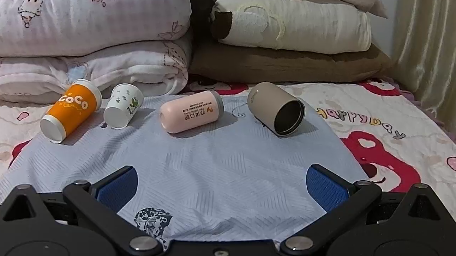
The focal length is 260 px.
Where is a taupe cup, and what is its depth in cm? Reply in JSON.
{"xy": [275, 108], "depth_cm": 47.9}
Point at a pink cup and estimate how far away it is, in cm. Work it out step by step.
Location: (190, 111)
Edge pixels: (160, 121), (221, 102)
Apparent size = sqrt((221 - 160)**2 + (121 - 102)**2) = 64 px
True size ~ 12.3 cm
Distance = focal length * true size / apparent size = 260 * 12.3 / 64 = 50.0 cm
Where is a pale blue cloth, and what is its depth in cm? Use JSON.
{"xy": [217, 155], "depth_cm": 44.4}
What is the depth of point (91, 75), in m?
0.581
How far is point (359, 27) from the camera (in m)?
0.688
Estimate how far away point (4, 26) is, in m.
0.470
